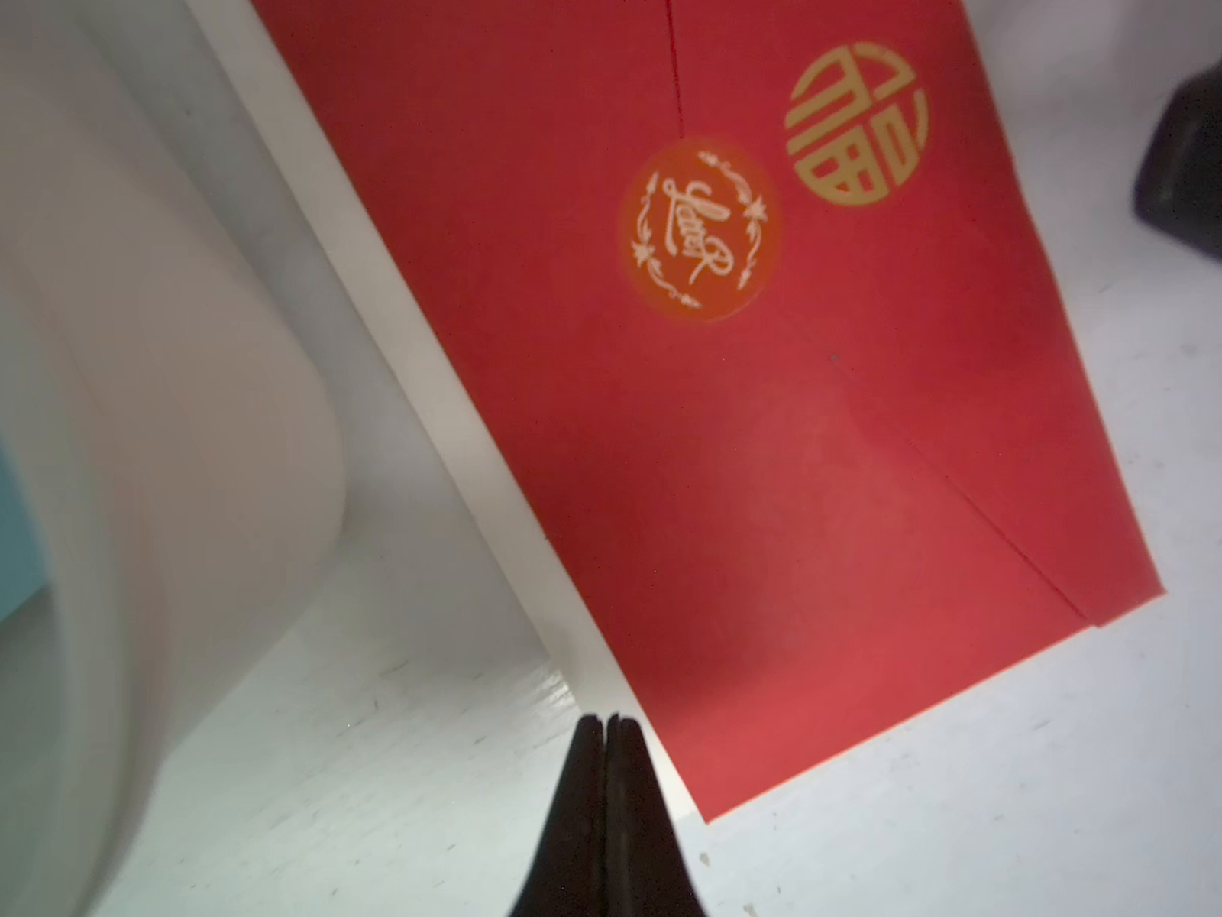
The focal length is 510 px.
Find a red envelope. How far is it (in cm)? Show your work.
Pixel: (823, 482)
Endpoints: (480, 411), (1006, 149)
Size in pixels = sqrt((1006 - 480)**2 + (411 - 149)**2) = 588 px
Real size ~ 11.2 cm
Distance = focal length * real size / size in pixels = 510 * 11.2 / 588 = 9.7 cm
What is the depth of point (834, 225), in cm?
9.9
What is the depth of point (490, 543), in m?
0.110
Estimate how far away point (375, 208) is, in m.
0.097
